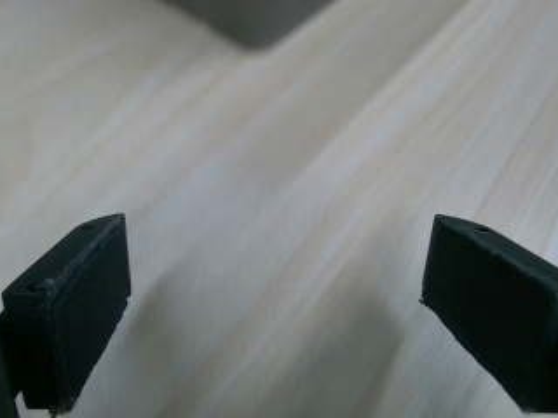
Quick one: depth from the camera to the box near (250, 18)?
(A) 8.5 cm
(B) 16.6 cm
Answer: B
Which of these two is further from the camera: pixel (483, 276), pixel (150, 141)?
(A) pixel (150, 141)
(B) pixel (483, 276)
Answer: A
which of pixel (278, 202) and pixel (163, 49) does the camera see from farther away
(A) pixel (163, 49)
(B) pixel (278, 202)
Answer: A
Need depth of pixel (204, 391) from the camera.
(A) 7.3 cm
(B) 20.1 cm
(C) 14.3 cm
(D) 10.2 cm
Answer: D
